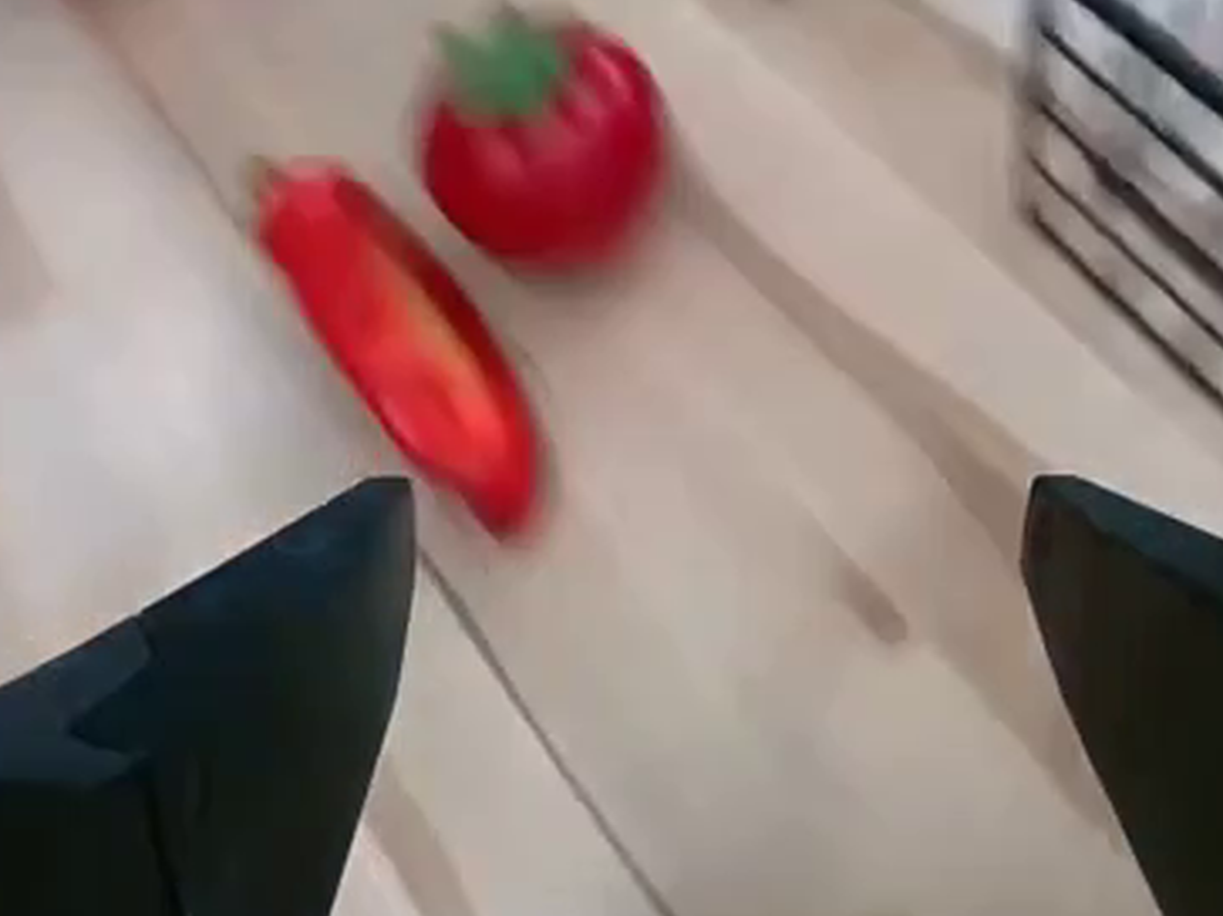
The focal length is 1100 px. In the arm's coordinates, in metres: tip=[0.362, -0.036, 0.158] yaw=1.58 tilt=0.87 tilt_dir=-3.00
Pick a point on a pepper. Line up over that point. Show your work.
Pepper: at (392, 318)
Where the gripper would land: (801, 770)
Error right in the image ≈ -0.097 m
Error up in the image ≈ 0.109 m
Image right, in the arm's axes = (cos(yaw), sin(yaw)) = (cos(1.58), sin(1.58)) = (-0.009, 1.000)
Image up, in the arm's axes = (-sin(yaw), cos(yaw)) = (-1.000, -0.009)
Move = error right · image right + error up · image up = -0.097 · (-0.009, 1.000) + 0.109 · (-1.000, -0.009) = (-0.108, -0.098) m
Target = tip + move = (0.362, -0.036) + (-0.108, -0.098) = (0.254, -0.134) m
Distance to move = √((-0.108)² + (-0.098)²) = 0.146 m
Already lined up (within 0.02 m)? 0.146 ≥ 0.02, so no
